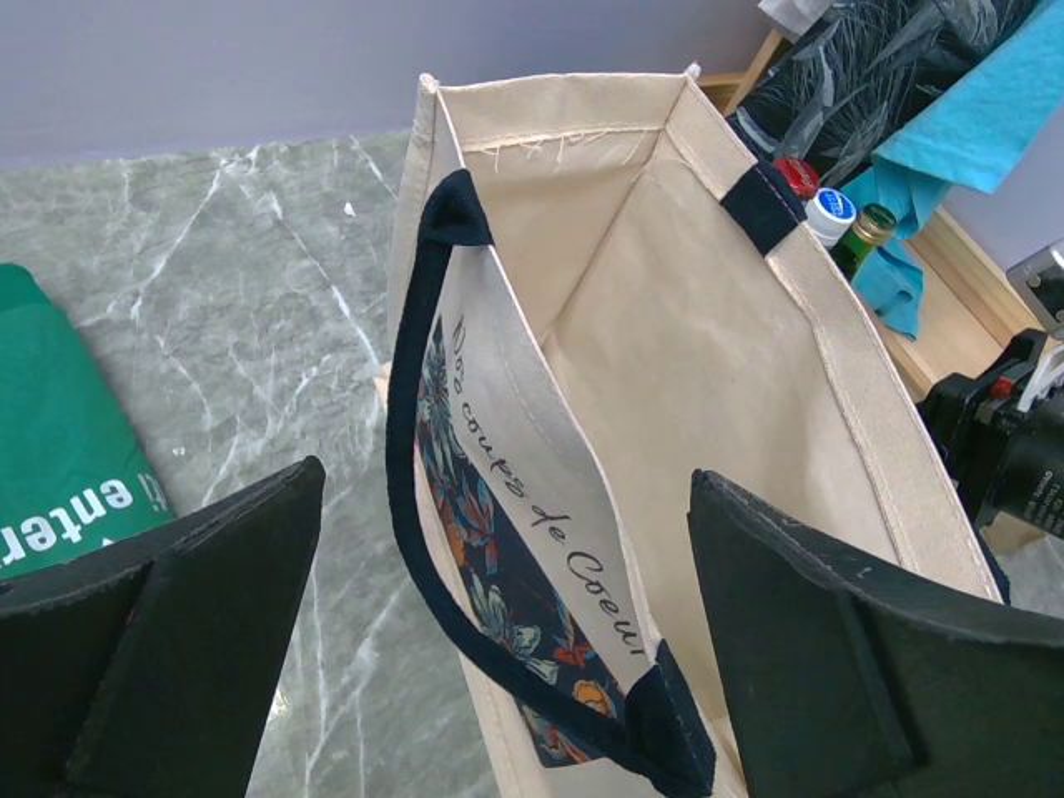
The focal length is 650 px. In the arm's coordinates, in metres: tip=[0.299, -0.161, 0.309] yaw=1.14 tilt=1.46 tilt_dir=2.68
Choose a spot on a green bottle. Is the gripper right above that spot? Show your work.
Green bottle: at (873, 228)
Where the gripper would land: (388, 689)
Offset right in the picture ≈ 0.278 m
Offset up in the picture ≈ 0.279 m
Picture right, in the arm's axes = (cos(yaw), sin(yaw)) = (cos(1.14), sin(1.14)) = (0.418, 0.909)
Picture up, in the arm's axes = (-sin(yaw), cos(yaw)) = (-0.909, 0.418)
Move = offset right × picture right + offset up × picture up = 0.278 × (0.418, 0.909) + 0.279 × (-0.909, 0.418) = (-0.137, 0.369) m
New position = tip + move = (0.299, -0.161) + (-0.137, 0.369) = (0.162, 0.208) m
Length of the move = √((-0.137)² + 0.369²) = 0.394 m
Lined up (within 0.02 m)? 0.394 ≥ 0.02, so no
